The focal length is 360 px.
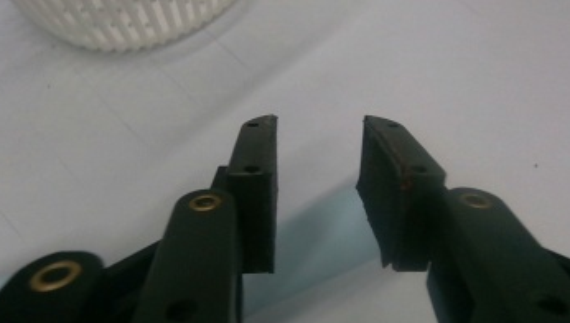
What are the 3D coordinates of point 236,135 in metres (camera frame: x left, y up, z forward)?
(0.022, 0.012, 0.165)

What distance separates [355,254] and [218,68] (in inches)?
4.30

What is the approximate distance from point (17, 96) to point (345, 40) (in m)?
0.158

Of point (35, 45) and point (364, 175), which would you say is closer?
point (364, 175)

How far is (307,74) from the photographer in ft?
0.586

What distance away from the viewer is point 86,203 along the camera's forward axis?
5.99 inches

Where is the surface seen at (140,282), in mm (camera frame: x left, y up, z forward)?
(28, -24, 71)

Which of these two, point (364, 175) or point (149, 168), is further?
point (149, 168)

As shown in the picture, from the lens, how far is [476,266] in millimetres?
61

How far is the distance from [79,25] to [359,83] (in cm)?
13.1

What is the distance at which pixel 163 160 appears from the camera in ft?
0.525

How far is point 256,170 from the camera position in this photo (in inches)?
3.35

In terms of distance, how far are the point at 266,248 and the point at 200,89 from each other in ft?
0.356

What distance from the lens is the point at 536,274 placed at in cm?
5.7

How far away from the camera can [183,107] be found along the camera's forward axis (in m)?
0.170

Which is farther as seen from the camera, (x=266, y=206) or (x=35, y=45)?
(x=35, y=45)

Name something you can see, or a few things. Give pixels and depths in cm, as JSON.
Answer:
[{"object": "pale blue handle", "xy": [315, 236], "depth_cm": 15.0}]

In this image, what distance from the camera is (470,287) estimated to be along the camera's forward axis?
6.2 cm
